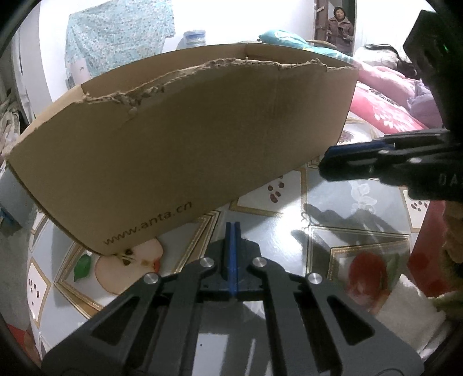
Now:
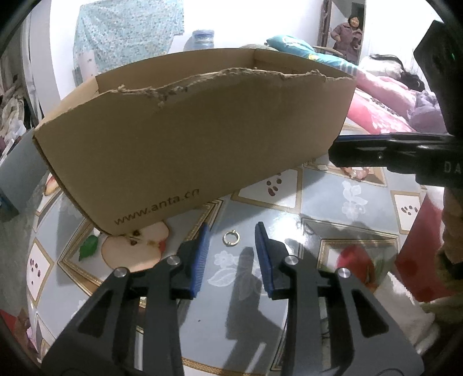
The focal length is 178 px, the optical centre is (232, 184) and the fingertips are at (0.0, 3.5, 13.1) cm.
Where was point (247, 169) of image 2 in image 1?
[244, 175]
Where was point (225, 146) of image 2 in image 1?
[215, 152]
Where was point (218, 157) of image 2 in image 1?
[209, 165]
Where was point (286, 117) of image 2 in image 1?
[284, 113]
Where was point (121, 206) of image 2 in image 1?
[108, 225]
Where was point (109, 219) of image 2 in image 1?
[97, 239]
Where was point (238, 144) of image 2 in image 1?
[231, 149]
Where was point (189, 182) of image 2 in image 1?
[179, 195]
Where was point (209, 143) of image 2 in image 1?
[197, 150]
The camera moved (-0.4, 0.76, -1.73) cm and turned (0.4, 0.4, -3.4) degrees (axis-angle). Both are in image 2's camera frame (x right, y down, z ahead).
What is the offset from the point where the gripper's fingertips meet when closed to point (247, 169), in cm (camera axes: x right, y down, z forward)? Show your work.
In image 1: (244, 175)
Lens distortion: small
Without the rotation = (244, 175) rotated by (-0.4, -0.4, 3.4) degrees = (243, 177)
Disparity in y = 177 - 169 = 8 px, too small to triangulate
Depth by eye ~ 15.7 cm
Right of the camera = (x - centre x) * depth / focal length = (247 - 232) * 15.7 / 178 = 1.3 cm
Down from the camera = (y - centre y) * depth / focal length = (169 - 184) * 15.7 / 178 = -1.3 cm
From the fingertips = (right, down, depth) - fingertips = (1.3, -1.3, 15.7) - (0.0, 3.5, 13.1) = (1.3, -4.8, 2.6) cm
If I closed now, would that point be between the fingertips? no
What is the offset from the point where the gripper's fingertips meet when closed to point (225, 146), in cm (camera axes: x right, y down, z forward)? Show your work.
In image 1: (215, 152)
Lens distortion: small
Without the rotation = (215, 152) rotated by (-0.4, -0.4, 3.4) degrees = (216, 152)
Disparity in x = 216 - 225 = -9 px, too small to triangulate
Depth by eye ~ 12.5 cm
Right of the camera = (x - centre x) * depth / focal length = (225 - 232) * 12.5 / 178 = -0.5 cm
Down from the camera = (y - centre y) * depth / focal length = (146 - 184) * 12.5 / 178 = -2.7 cm
From the fingertips = (right, down, depth) - fingertips = (-0.5, -2.7, 12.5) - (0.0, 3.5, 13.1) = (-0.5, -6.2, -0.6) cm
If I closed now, would that point be between the fingertips? no
